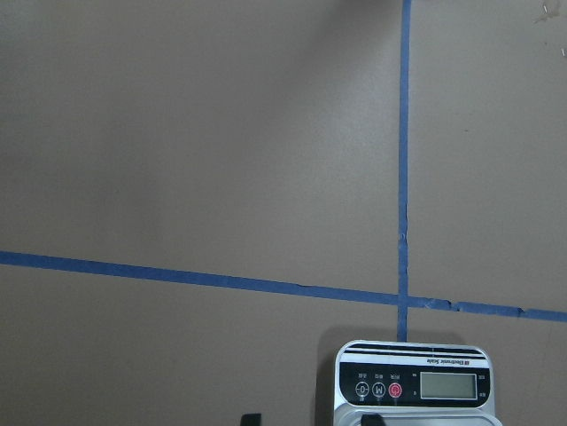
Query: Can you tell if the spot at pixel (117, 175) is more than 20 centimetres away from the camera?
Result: Yes
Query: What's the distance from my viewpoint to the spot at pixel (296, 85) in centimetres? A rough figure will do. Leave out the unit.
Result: 41
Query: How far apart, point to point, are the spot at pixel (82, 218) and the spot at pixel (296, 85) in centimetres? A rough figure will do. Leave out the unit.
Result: 23
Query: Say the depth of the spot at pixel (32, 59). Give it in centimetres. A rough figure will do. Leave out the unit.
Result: 36
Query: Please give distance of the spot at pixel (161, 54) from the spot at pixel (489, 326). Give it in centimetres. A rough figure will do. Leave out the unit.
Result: 41
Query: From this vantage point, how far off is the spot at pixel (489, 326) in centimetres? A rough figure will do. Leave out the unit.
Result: 40
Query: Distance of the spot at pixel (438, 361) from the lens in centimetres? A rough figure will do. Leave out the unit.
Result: 36
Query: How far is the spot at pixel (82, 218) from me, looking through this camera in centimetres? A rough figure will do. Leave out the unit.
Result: 34
